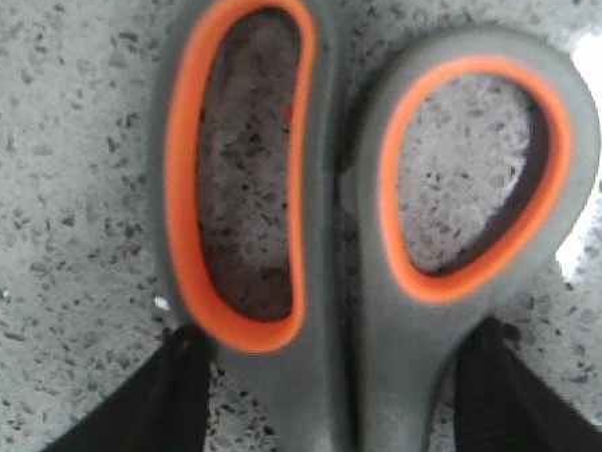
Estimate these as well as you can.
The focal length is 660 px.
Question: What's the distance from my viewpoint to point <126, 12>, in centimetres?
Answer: 12.2 cm

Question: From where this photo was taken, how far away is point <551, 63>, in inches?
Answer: 4.0 in

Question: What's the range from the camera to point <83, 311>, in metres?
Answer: 0.134 m

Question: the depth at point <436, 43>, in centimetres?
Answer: 10.3 cm

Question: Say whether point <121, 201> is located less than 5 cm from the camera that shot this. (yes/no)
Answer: No

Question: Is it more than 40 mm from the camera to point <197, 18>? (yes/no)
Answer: Yes

